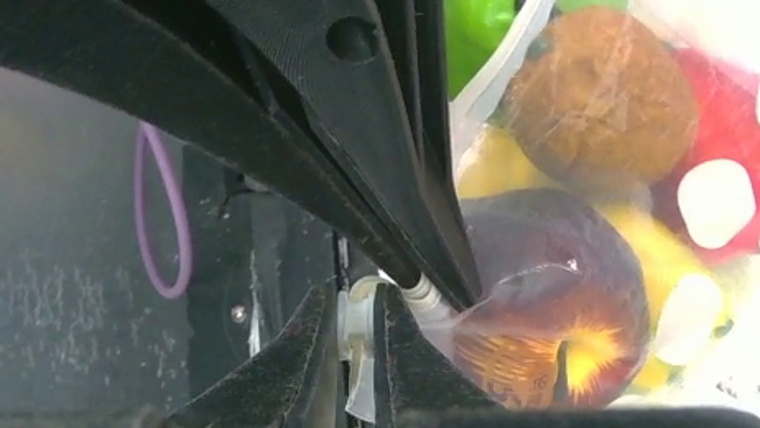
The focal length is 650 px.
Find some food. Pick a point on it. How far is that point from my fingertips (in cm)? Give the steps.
Where the fingertips would meet: pixel (361, 296), depth ≈ 14.9 cm
Food: pixel (601, 109), depth ≈ 19.7 cm
Ahead = object depth - fingertip depth = 19.7 - 14.9 = 4.8 cm
Right of the fingertips ≈ 7.1 cm
Down from the fingertips ≈ -5.1 cm
Straight-line distance = √(ahead² + right² + down²) = √(4.8² + 7.1² + (-5.1)²) = 10.0 cm
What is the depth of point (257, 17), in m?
0.091
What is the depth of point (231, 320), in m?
0.451
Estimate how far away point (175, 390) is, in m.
0.461
